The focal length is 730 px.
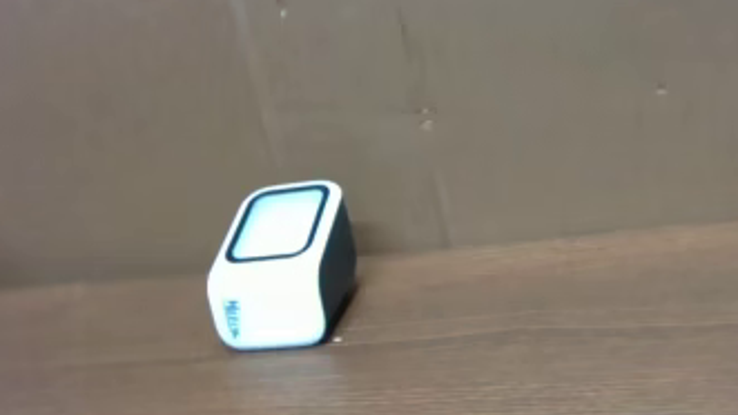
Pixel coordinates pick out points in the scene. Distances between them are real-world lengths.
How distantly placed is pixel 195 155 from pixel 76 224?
170mm

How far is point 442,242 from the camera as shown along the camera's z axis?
2.162ft

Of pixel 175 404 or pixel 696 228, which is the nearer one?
pixel 175 404

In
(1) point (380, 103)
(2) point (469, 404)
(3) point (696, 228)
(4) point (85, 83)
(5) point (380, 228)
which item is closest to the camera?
(2) point (469, 404)

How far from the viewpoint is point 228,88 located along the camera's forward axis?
26.54 inches

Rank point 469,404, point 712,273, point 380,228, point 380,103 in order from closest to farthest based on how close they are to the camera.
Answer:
1. point 469,404
2. point 712,273
3. point 380,103
4. point 380,228

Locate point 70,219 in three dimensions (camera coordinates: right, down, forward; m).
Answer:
(-0.301, 0.015, 0.788)

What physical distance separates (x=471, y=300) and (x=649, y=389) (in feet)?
0.59

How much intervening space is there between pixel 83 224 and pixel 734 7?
64.0 cm

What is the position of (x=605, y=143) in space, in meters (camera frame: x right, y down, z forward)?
(0.194, -0.052, 0.580)

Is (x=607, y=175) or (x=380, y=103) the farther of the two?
(x=380, y=103)

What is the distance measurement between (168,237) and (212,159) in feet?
0.34

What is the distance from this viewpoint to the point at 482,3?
1.887 feet

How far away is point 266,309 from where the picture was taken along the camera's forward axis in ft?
1.76

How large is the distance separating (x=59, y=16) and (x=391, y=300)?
1.305 feet

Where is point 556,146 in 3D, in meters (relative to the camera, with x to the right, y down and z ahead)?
(0.157, -0.051, 0.594)

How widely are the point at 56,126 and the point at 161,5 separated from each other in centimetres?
17.6

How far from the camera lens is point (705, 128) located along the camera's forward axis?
1.804 ft

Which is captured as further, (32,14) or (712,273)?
(32,14)

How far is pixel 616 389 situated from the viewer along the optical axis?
398mm

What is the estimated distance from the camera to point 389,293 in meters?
0.59

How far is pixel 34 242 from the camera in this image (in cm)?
81.6

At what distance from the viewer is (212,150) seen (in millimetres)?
702
